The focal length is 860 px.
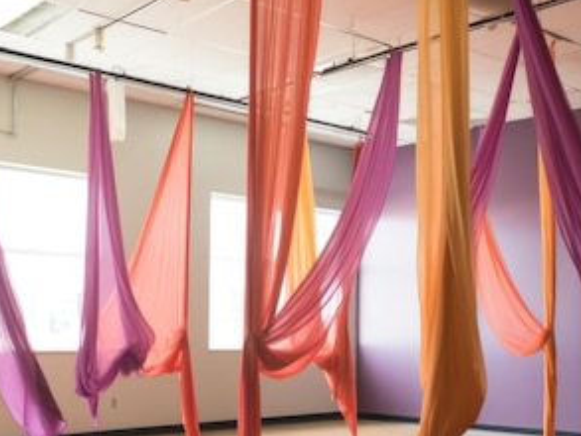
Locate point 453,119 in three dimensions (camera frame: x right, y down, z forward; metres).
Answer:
(0.63, -0.38, 3.37)

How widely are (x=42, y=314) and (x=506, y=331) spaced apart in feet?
14.2

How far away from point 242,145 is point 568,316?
3954mm

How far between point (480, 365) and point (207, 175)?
21.0 feet

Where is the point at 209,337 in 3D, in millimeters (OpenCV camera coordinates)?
(-884, 1303, 9202)

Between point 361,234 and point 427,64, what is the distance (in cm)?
102

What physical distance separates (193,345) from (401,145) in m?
3.62

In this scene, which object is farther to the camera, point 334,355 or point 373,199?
point 334,355

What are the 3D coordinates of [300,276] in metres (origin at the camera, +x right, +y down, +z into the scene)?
(0.07, 0.40, 5.84)

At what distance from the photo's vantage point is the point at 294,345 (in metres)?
4.24

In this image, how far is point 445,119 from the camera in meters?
3.37

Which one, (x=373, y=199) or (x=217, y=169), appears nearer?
(x=373, y=199)

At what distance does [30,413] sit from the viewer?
4579 millimetres

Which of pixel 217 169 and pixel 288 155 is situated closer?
pixel 288 155

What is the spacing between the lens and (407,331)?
1003cm

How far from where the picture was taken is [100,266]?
544 cm

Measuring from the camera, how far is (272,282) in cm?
405

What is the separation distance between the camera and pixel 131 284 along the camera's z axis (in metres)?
5.73

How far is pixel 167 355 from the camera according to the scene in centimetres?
559

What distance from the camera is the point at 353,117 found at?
8993 mm

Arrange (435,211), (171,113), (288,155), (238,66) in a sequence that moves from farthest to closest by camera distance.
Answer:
(171,113) → (238,66) → (288,155) → (435,211)

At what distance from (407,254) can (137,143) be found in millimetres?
3460

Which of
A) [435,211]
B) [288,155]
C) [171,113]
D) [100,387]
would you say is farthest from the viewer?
[171,113]
